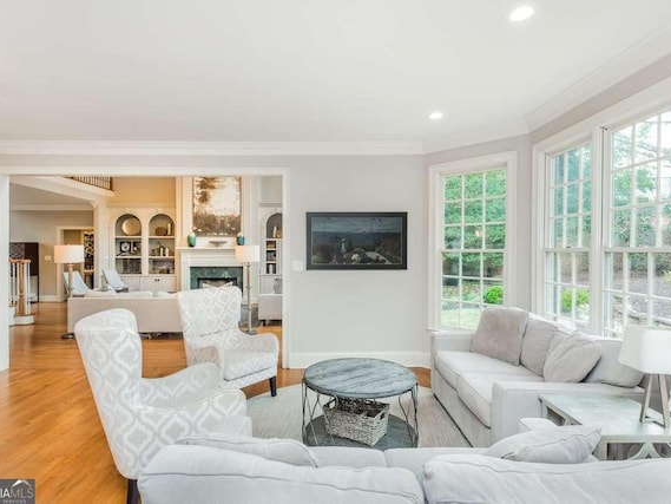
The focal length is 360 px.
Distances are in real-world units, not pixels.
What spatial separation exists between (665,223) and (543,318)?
50.3 inches

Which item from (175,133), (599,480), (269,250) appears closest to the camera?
(599,480)

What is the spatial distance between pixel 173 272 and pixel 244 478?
903 centimetres

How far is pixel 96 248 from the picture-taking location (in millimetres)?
8716

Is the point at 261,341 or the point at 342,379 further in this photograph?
the point at 261,341

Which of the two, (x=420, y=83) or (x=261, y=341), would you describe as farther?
(x=261, y=341)

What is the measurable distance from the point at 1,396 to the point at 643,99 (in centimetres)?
567

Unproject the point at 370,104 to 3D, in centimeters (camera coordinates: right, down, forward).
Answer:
(30, -124, 300)

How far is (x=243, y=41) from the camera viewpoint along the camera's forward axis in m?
2.07

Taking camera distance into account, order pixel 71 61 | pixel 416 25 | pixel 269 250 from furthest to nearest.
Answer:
pixel 269 250, pixel 71 61, pixel 416 25

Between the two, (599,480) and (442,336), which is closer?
(599,480)

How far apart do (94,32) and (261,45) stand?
2.95 ft

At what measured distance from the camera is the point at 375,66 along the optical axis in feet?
7.76

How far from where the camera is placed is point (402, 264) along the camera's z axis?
416 cm

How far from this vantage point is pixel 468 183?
3.91 metres

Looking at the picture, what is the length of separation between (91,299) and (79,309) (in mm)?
253

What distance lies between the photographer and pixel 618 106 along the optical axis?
238cm

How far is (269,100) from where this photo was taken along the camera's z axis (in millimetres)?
2903

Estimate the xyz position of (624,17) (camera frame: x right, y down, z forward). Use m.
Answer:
(1.53, -1.24, 1.88)

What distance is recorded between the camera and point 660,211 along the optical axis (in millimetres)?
2141

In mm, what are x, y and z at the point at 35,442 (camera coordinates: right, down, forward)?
(-2148, 1361, 2567)

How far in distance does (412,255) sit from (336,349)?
142 cm

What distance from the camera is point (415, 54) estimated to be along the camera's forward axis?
2.23 m
